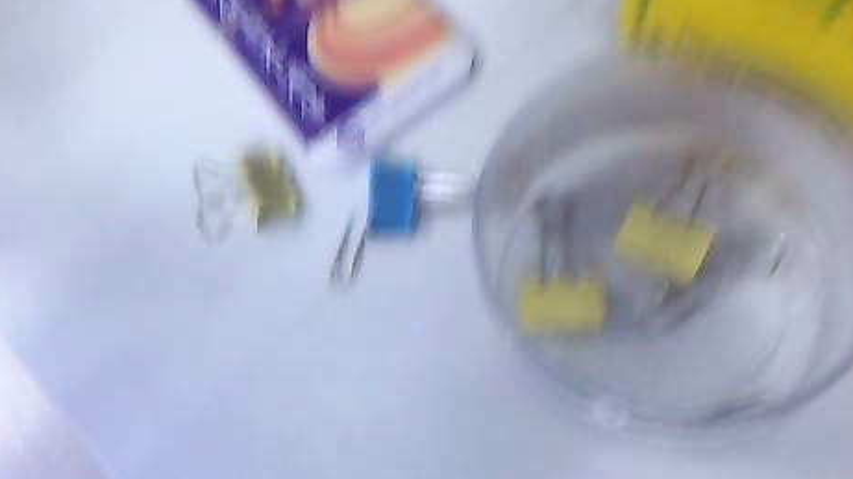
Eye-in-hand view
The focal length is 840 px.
For a person standing where the camera is and facing the same way, which hand, left or right, is farther from the yellow clip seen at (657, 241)?
=> left
Taking min over x of the image's centre point and the yellow clip, which would be picked, the object or the centre?
=> the centre
